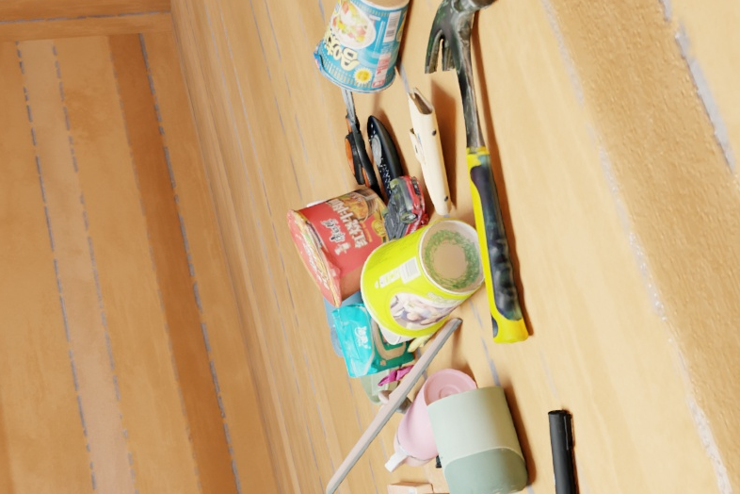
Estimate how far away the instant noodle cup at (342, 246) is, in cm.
111.5
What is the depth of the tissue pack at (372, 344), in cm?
112.7
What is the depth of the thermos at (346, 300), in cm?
121.3
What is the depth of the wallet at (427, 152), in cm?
91.6
